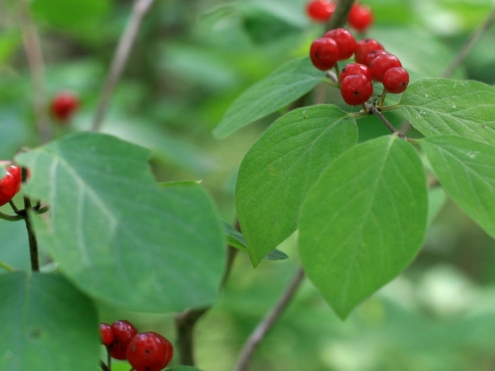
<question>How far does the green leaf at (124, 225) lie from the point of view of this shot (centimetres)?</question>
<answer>18.5 centimeters</answer>
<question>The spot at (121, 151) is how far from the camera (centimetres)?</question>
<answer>19.5 centimeters</answer>
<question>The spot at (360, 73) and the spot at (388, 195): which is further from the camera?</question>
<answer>the spot at (360, 73)</answer>
